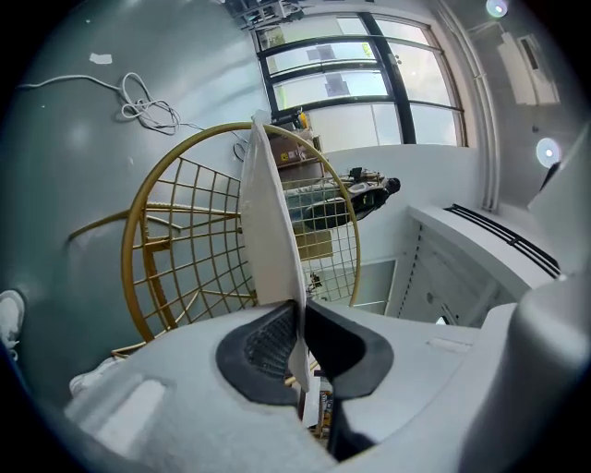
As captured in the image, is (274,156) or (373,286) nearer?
(274,156)

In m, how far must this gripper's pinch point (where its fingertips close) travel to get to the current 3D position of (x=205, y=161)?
0.972

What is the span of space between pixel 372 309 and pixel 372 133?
4.657 meters

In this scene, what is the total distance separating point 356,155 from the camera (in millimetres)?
2125

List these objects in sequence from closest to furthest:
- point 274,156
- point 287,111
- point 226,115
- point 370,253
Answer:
1. point 226,115
2. point 274,156
3. point 287,111
4. point 370,253

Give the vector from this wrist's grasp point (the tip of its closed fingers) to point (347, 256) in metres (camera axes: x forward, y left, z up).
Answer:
(2.812, -1.116, -0.425)

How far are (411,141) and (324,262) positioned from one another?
3193mm

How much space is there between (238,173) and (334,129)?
220.4 cm

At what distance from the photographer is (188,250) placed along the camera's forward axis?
1.846 feet

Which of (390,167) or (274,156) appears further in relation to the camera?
(390,167)

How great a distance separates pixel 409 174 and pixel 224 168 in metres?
2.974

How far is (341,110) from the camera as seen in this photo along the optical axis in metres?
2.033

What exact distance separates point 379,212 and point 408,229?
0.812 m

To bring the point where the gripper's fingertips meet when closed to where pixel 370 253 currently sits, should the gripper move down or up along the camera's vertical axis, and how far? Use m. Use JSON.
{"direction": "down", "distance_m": 0.365}

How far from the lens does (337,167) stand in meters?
2.244

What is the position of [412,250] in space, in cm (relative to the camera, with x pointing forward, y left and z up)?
(263.6, -264.8, -37.3)

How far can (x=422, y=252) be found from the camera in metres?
2.335

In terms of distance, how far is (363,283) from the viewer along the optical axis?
3.289 metres

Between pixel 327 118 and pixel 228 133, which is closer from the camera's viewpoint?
pixel 228 133

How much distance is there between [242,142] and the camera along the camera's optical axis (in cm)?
115.8

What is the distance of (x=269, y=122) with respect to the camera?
6.589 feet

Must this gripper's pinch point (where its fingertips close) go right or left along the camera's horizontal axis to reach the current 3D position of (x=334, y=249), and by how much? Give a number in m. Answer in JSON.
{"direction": "right", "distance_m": 0.813}

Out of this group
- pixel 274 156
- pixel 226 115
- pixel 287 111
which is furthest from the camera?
pixel 287 111

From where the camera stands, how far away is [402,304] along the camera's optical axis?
3255 mm

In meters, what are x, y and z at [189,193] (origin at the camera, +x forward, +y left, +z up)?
(0.599, 0.546, 0.211)

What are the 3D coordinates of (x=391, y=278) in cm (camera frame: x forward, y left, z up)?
(314.5, -250.5, -115.5)

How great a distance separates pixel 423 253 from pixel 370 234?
1253 millimetres
